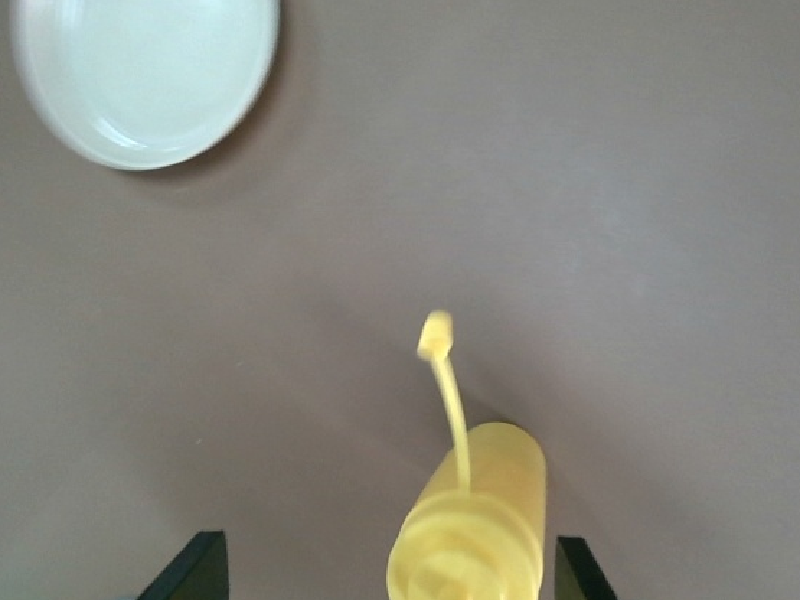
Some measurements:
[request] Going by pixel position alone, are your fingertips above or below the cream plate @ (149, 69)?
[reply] Below.
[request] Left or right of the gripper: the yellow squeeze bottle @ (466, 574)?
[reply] Right.
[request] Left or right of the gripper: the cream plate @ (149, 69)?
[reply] Left.
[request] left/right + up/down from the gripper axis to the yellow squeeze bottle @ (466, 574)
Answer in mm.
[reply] Right by 24 mm, down by 32 mm.
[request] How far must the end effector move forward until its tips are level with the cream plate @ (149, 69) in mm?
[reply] About 268 mm.
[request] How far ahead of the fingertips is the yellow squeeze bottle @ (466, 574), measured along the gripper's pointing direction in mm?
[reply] About 42 mm.
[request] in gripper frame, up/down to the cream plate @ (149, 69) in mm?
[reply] Up by 231 mm.
